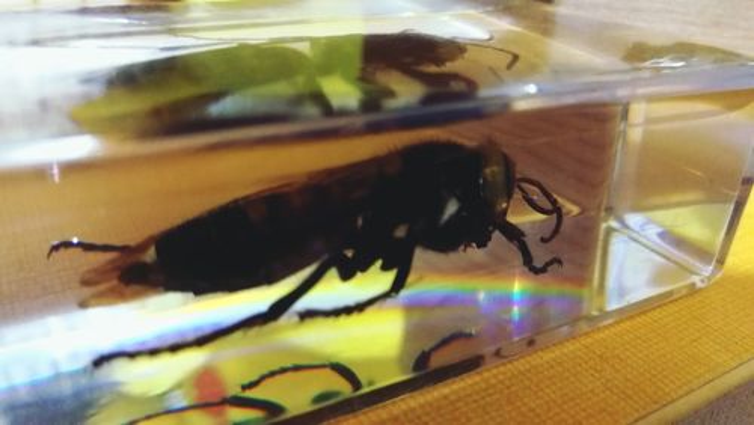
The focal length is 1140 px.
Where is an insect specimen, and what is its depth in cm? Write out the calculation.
Location: (334, 231)
Edge pixels: (85, 281), (542, 186)
Size in pixels = sqrt((542 - 85)^2 + (281 - 186)^2) = 467 px
Actual size ≈ 3.8 cm
Distance from the camera = focal length * actual size / size in pixels = 1140 * 3.8 / 467 = 9.3 cm
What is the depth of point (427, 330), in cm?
10.1
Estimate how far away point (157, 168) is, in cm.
8.5
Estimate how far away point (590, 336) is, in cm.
10.2
